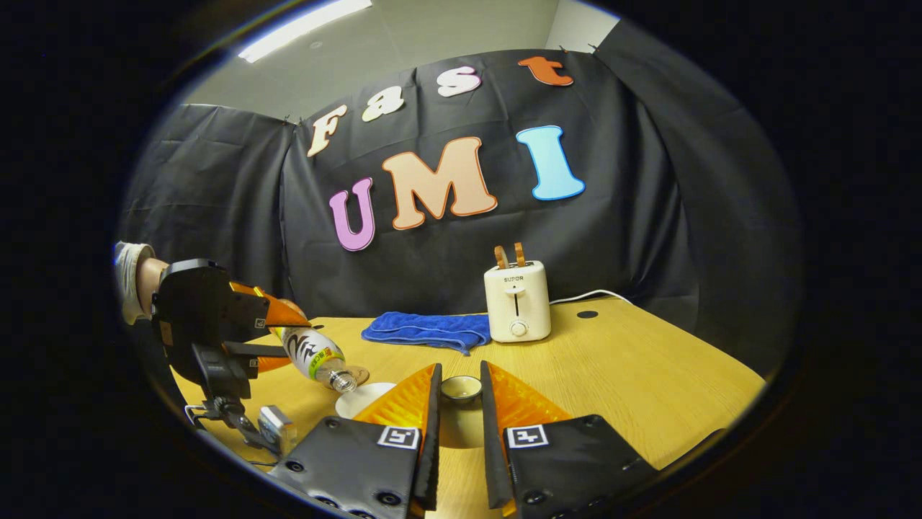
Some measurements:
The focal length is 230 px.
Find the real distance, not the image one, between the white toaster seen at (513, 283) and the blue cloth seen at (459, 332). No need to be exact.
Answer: They're about 171 mm apart.
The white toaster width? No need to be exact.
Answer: The white toaster: about 120 mm.
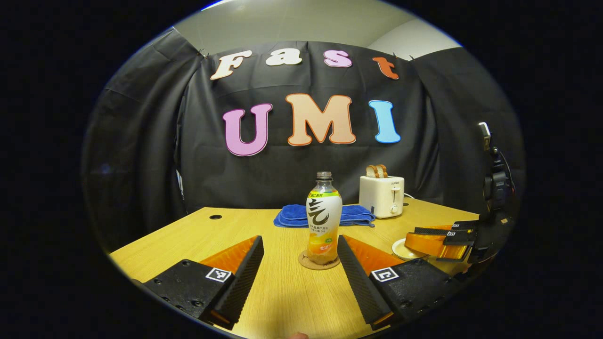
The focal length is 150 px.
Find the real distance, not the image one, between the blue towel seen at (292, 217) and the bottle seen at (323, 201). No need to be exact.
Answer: They're about 311 mm apart.
